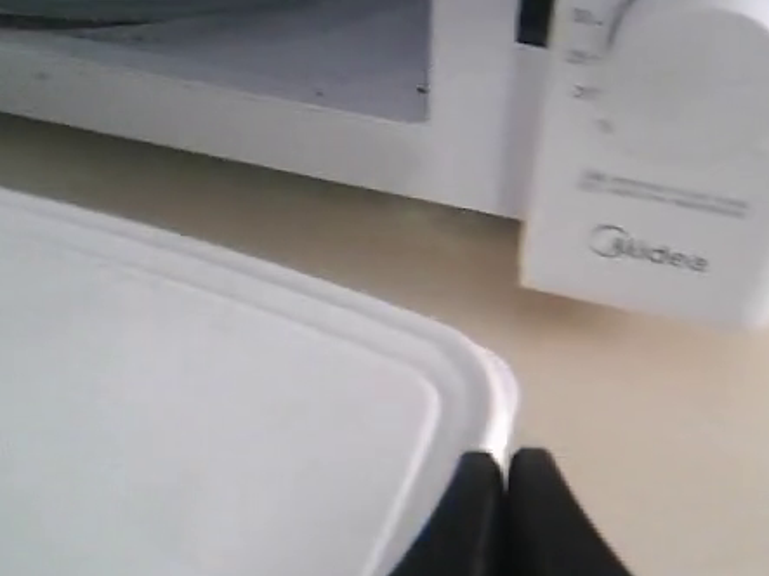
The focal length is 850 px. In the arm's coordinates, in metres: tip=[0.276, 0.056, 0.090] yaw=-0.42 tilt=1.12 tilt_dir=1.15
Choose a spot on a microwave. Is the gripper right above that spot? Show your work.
Microwave: pixel (646, 80)
Spot straight below the gripper: below the picture
Gap right in the picture ≈ 0.032 m
Gap up in the picture ≈ 0.110 m
Picture right, in the arm's axes = (cos(yaw), sin(yaw)) = (cos(-0.42), sin(-0.42)) = (0.913, -0.408)
Picture up, in the arm's axes = (-sin(yaw), cos(yaw)) = (0.408, 0.913)
Move = gap right × picture right + gap up × picture up = 0.032 × (0.913, -0.408) + 0.110 × (0.408, 0.913) = (0.074, 0.087) m
Goal = tip + move = (0.276, 0.056) + (0.074, 0.087) = (0.350, 0.143) m
Distance to move = √(0.074² + 0.087²) = 0.114 m
Lined up (within 0.02 m)? 0.114 ≥ 0.02, so no
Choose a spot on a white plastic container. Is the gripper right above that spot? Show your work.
White plastic container: pixel (210, 439)
Spot straight below the gripper: below the picture
Gap right in the picture ≈ -0.082 m
Gap up in the picture ≈ 0.081 m
Picture right, in the arm's axes = (cos(yaw), sin(yaw)) = (cos(-0.42), sin(-0.42)) = (0.913, -0.408)
Picture up, in the arm's axes = (-sin(yaw), cos(yaw)) = (0.408, 0.913)
Move = gap right × picture right + gap up × picture up = -0.082 × (0.913, -0.408) + 0.081 × (0.408, 0.913) = (-0.042, 0.107) m
Goal = tip + move = (0.276, 0.056) + (-0.042, 0.107) = (0.234, 0.163) m
Distance to move = √((-0.042)² + 0.107²) = 0.115 m
Lined up (within 0.02 m)? 0.115 ≥ 0.02, so no
